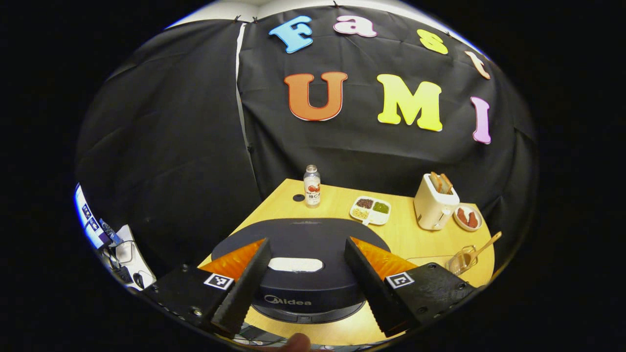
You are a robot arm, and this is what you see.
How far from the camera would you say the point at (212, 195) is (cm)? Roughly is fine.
78cm.
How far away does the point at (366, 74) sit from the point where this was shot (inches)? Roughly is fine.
21in.
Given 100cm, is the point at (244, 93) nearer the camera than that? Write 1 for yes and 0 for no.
1
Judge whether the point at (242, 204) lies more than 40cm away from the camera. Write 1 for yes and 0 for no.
1
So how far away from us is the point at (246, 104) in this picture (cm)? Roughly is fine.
73cm.
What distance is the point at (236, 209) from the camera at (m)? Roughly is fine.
0.96m.
